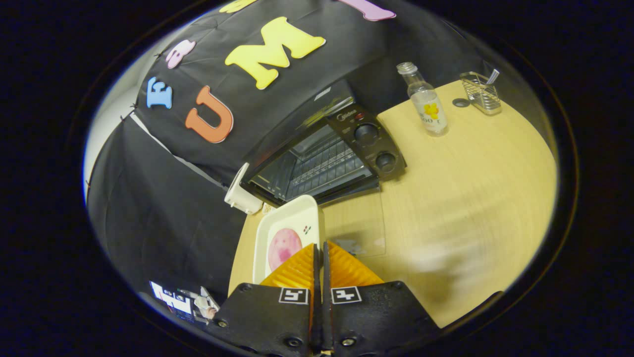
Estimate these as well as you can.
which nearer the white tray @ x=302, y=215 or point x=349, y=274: Point x=349, y=274
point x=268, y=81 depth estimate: 49.0 cm
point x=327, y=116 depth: 21.9 cm
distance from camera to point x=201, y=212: 79.6 cm
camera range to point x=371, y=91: 48.1 cm
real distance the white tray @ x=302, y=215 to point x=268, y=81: 60.3 cm
